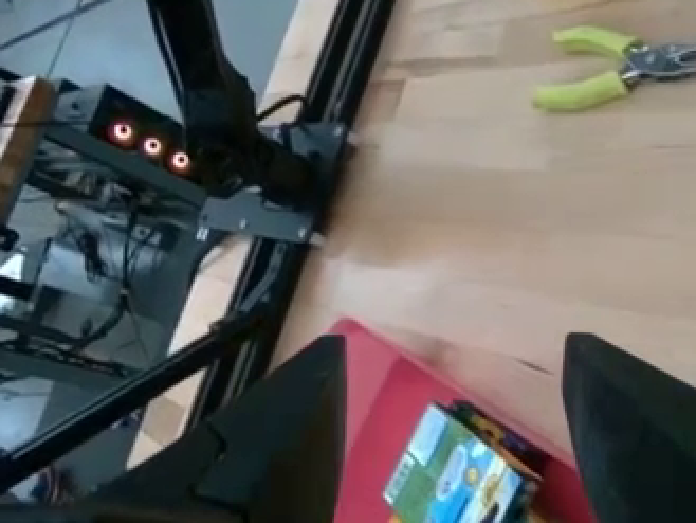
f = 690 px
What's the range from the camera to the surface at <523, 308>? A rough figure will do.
It's about 48 cm away.

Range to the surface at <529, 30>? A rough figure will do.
Around 57 cm.

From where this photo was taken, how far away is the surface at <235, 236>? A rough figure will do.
Estimated at 77 cm.

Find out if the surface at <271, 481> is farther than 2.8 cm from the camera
yes

